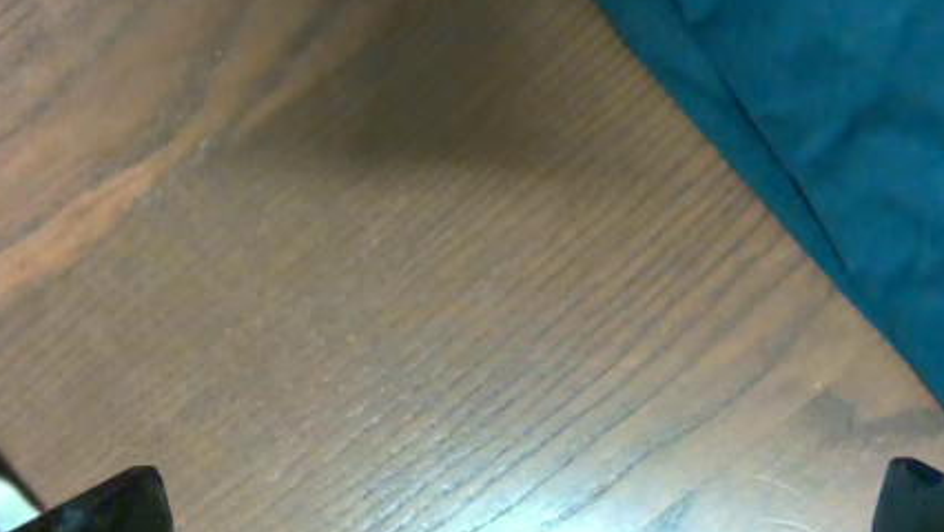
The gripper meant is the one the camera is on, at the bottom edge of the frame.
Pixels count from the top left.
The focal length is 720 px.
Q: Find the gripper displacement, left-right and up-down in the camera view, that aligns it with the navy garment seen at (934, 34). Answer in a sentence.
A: Slide 13.3cm right and 4.3cm up.
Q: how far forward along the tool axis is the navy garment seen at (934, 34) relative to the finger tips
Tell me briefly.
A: About 16.8cm, forward only.
